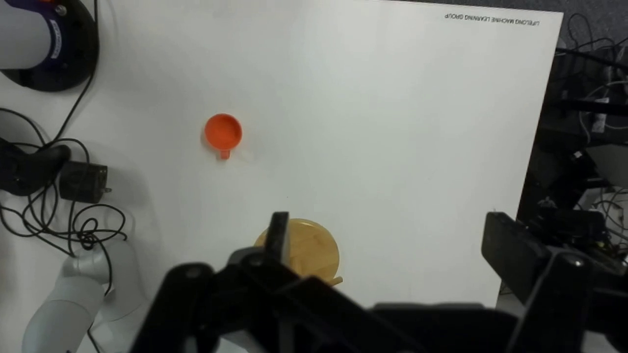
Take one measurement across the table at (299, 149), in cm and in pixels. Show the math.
True size ≈ 77.9 cm
Opposite edges: (79, 139), (528, 160)
Size in pixels = √((528 − 79)² + (160 − 139)²) = 449 px
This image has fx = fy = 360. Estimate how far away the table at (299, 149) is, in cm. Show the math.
Distance from the camera = focal length × true size / size in pixels = 360 × 77.9 / 449 = 62.5 cm
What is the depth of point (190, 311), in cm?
9.2
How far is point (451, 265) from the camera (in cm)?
70.3
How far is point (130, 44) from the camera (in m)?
0.562
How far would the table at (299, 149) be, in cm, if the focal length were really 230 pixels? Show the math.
Distance from the camera = focal length × true size / size in pixels = 230 × 77.9 / 449 = 39.9 cm
